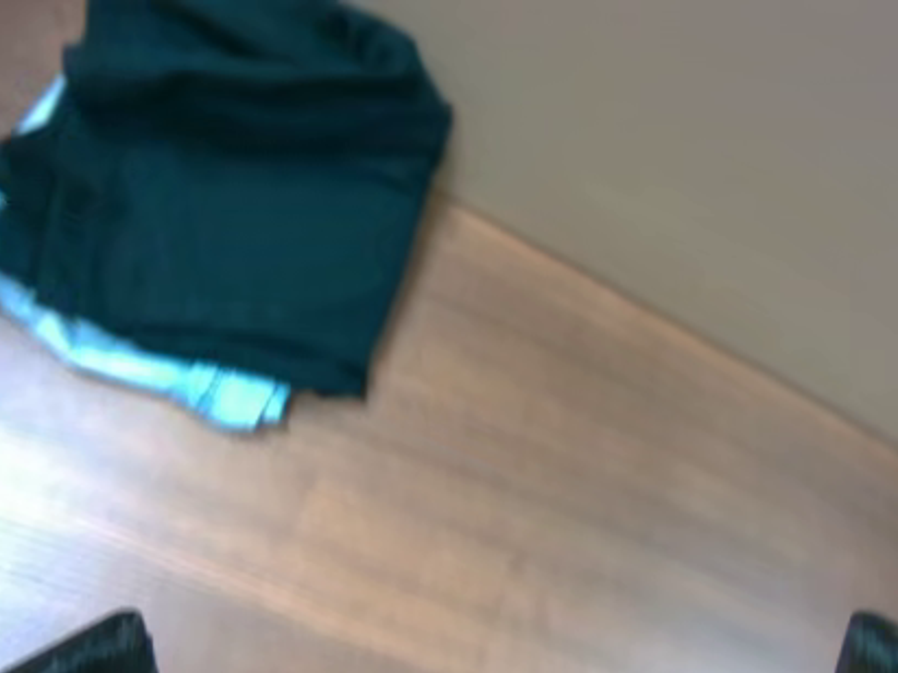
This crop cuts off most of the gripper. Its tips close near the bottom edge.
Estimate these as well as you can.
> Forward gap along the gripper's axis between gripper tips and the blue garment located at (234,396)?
35.8 centimeters.
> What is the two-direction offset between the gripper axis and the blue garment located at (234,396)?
18.1 centimeters to the left; 13.9 centimeters down.
